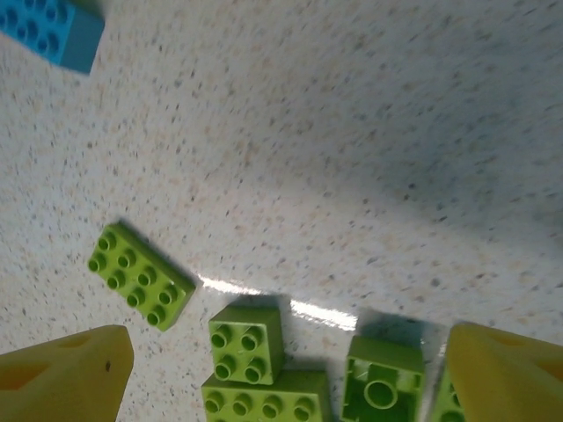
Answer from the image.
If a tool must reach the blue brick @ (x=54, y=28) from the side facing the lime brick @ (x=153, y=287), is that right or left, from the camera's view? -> Right.
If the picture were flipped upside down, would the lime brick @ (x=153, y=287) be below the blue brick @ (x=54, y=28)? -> No.
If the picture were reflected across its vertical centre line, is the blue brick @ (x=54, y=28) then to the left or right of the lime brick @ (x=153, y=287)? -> Right.
